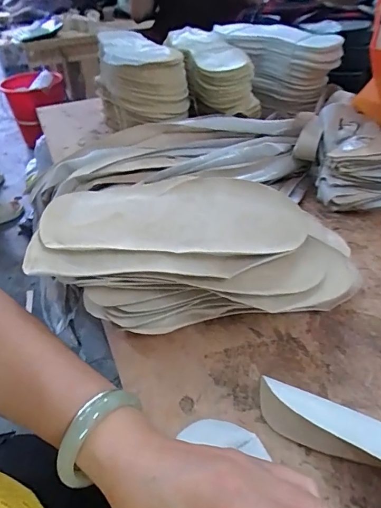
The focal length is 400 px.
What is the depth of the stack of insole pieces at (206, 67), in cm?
68.9
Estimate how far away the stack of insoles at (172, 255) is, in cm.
39.1
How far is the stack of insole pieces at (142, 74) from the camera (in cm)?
68.8
